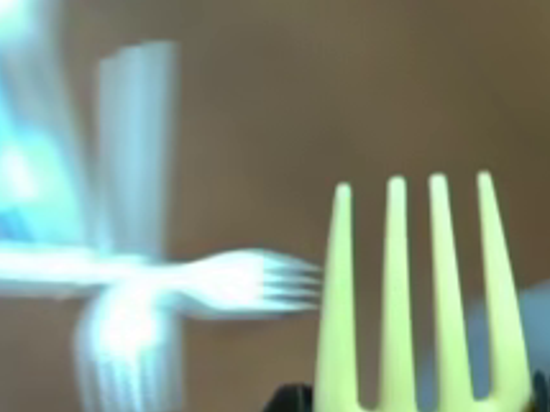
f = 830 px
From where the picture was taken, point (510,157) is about 50 centimeters away.
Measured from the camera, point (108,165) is 40 centimeters away.
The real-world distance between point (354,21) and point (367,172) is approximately 9 centimeters.
